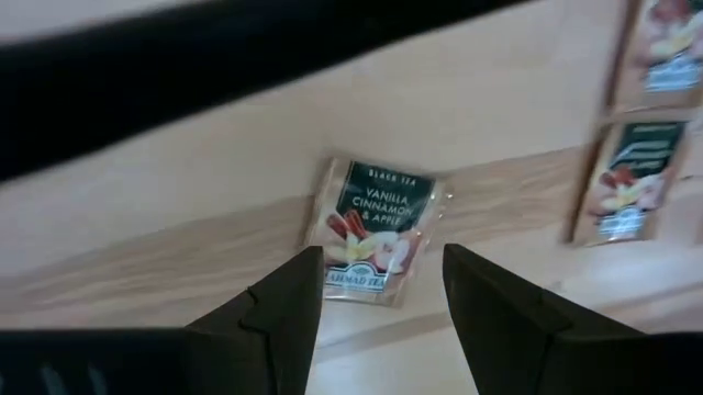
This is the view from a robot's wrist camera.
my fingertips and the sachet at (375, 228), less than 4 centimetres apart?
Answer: no
